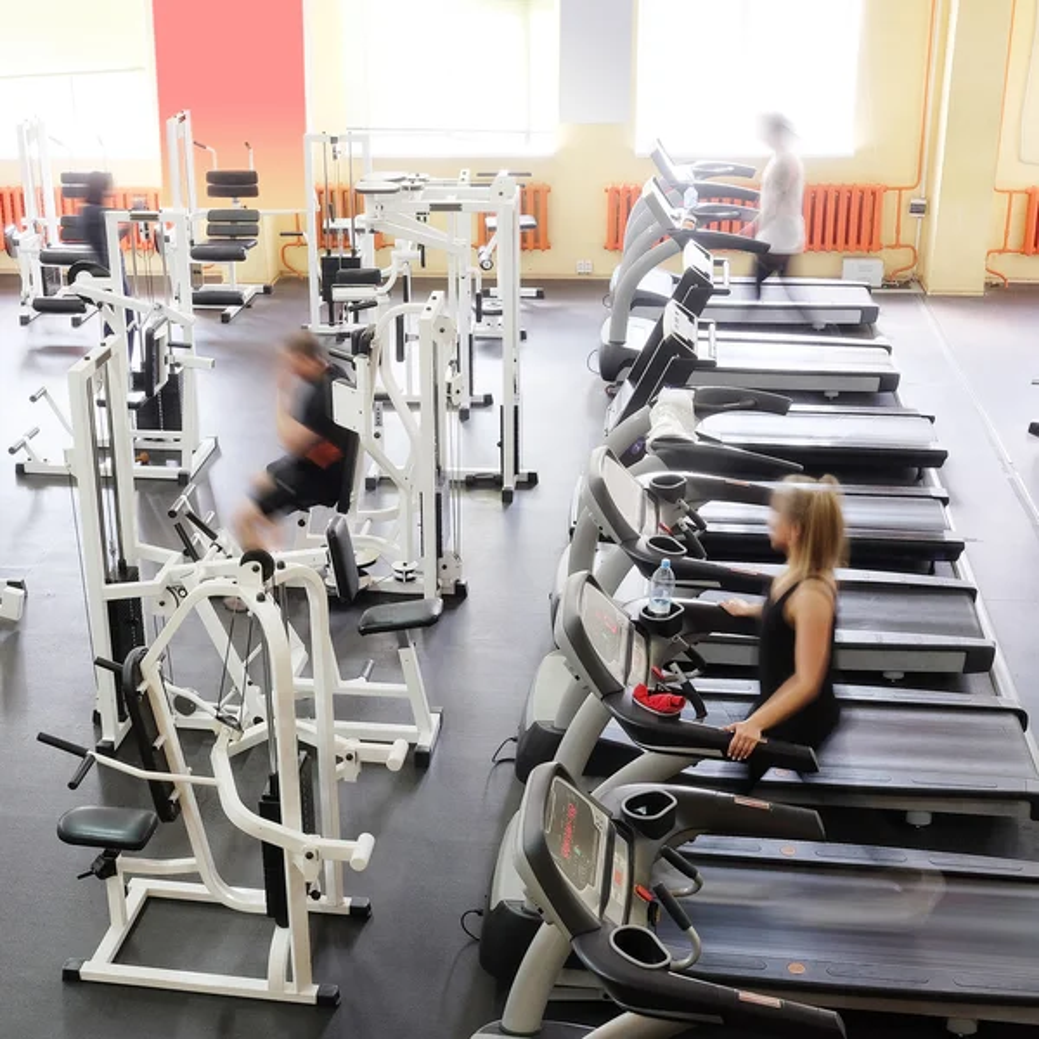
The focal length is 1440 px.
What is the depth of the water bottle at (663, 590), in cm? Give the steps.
Endpoints: (666, 558), (658, 616)
Real span ≈ 15.7 cm
Span in pixels = √((666 - 658)² + (616 - 558)²) = 59 px
Depth = focal length × real span / span in pixels = 1440 × 15.7 / 59 = 383.2 cm
